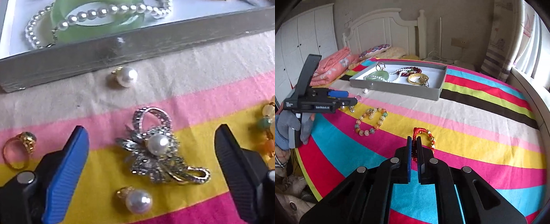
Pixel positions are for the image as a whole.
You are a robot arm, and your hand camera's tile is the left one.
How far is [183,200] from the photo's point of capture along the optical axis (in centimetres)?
12.4

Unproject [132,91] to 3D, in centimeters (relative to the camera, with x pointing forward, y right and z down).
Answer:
(16.0, -0.3, -1.4)

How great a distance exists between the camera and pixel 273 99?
0.148 m

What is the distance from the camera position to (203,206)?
4.80 inches

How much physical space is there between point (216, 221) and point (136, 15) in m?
0.148

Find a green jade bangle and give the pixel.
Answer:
(96, 9)

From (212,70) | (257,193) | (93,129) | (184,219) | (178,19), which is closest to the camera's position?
(257,193)

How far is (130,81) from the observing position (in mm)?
159

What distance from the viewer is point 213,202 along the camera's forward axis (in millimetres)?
123

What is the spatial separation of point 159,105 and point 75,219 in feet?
0.285

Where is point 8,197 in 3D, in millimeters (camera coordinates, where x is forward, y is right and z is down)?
(70, -43, 31)

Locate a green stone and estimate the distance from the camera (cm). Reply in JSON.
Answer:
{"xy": [29, 135], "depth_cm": 13.3}

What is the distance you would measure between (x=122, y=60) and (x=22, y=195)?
0.117m

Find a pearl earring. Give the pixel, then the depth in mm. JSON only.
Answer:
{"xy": [136, 200], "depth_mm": 115}

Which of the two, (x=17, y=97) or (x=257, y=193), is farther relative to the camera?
(x=17, y=97)

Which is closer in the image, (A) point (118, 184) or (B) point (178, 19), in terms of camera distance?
(A) point (118, 184)

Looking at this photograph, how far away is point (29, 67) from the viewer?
0.142 m

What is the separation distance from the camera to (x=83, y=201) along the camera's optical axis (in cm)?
12.4

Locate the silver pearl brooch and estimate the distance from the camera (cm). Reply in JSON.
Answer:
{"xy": [159, 150], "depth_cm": 12.9}

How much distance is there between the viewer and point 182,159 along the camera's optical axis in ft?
0.439

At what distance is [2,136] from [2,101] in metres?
0.028
